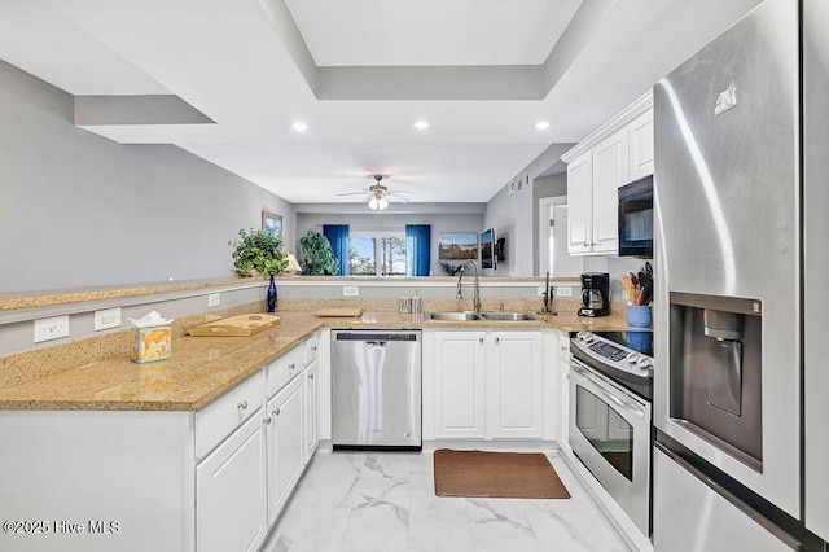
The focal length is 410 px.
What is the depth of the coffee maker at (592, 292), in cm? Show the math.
Edges: (594, 272), (594, 317)
Real size ≈ 33.5 cm
Size in pixels = 317 - 272 = 45 px
Depth = focal length · real size / size in pixels = 410 · 33.5 / 45 = 305.2 cm
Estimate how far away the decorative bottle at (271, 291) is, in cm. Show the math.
Edges: (271, 274), (271, 313)
Real size ≈ 30.6 cm
Size in pixels = 313 - 274 = 39 px
Depth = focal length · real size / size in pixels = 410 · 30.6 / 39 = 321.7 cm
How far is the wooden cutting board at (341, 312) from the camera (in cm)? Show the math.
Edges: (315, 312), (362, 313)
Real size ≈ 35.4 cm
Size in pixels = √((362 - 315)² + (313 - 312)²) = 47 px
Depth = focal length · real size / size in pixels = 410 · 35.4 / 47 = 308.8 cm
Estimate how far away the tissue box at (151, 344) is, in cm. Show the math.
Edges: (131, 344), (172, 344)
Real size ≈ 16.4 cm
Size in pixels = 172 - 131 = 41 px
Depth = focal length · real size / size in pixels = 410 · 16.4 / 41 = 164.0 cm
